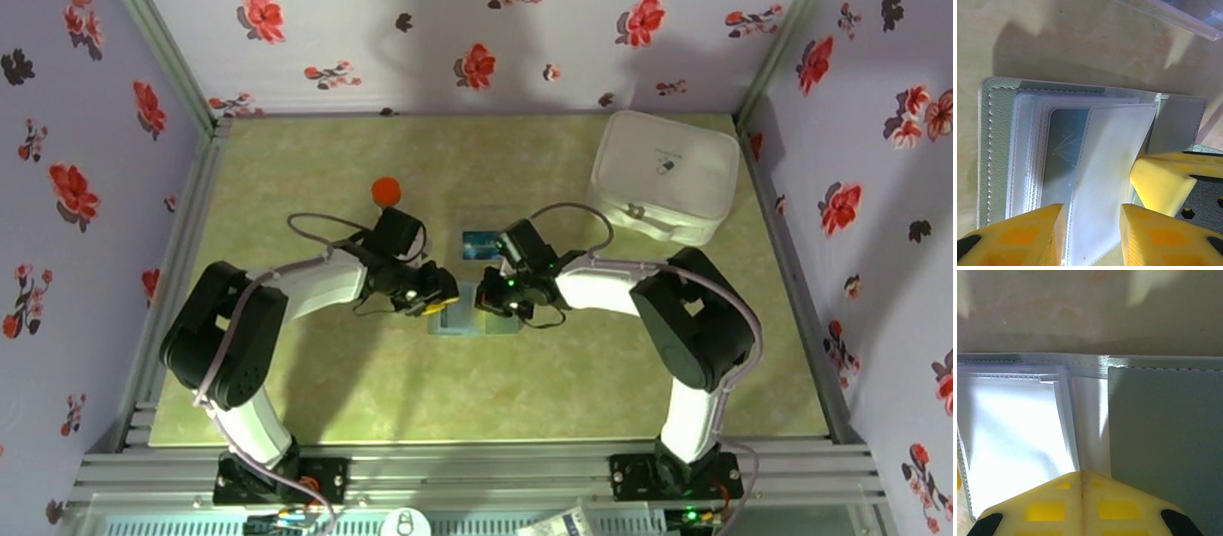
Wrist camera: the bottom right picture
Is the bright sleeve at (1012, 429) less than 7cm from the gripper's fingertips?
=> yes
